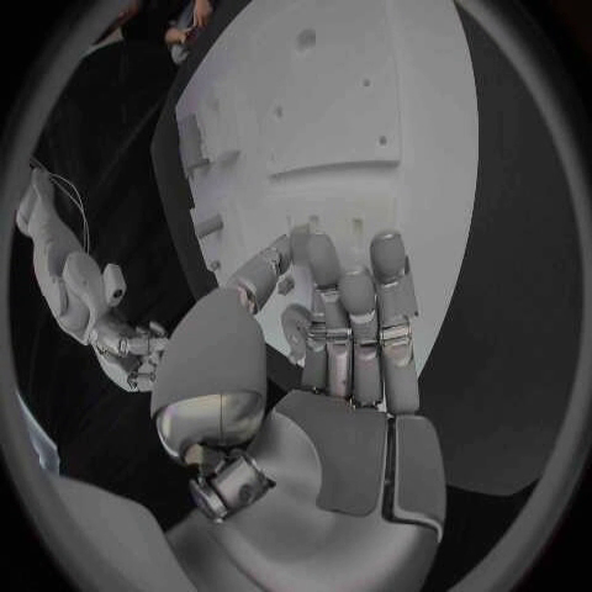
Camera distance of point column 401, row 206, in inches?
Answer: 3.8 inches.
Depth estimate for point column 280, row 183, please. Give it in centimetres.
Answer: 14.3 centimetres.
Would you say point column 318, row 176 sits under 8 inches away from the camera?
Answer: Yes.
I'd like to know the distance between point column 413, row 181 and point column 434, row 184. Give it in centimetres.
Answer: 1.4 centimetres.
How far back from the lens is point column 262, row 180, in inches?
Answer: 6.0 inches.
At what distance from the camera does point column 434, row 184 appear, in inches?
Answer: 3.0 inches.
